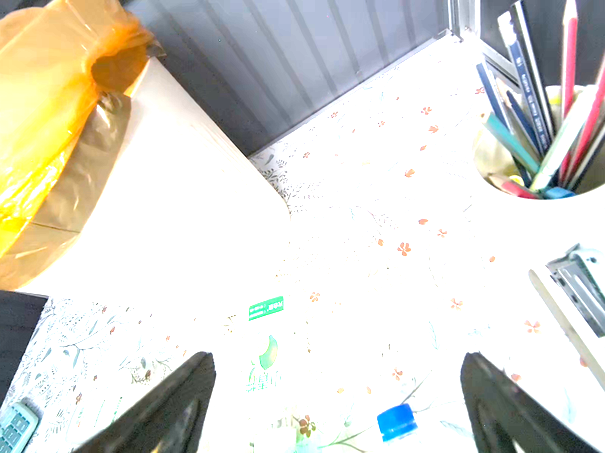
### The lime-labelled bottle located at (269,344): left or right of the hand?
left

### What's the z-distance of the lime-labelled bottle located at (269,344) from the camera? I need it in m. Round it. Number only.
0.28

